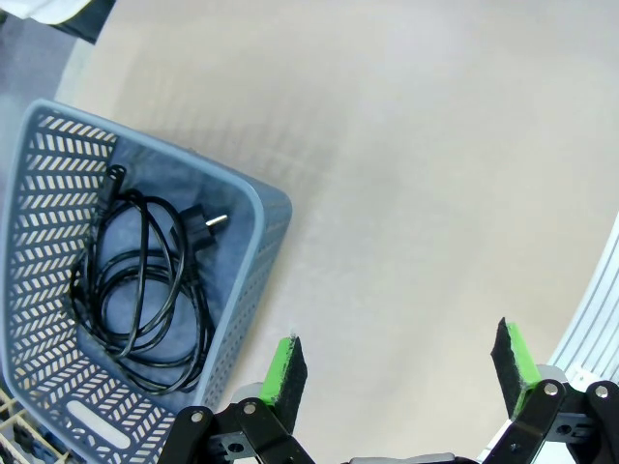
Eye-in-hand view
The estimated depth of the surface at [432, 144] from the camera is 27.8 cm.
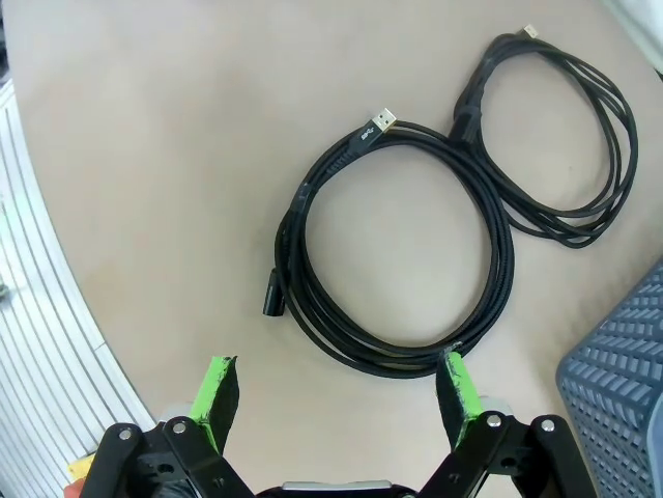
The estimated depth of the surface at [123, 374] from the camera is 26.4 cm.
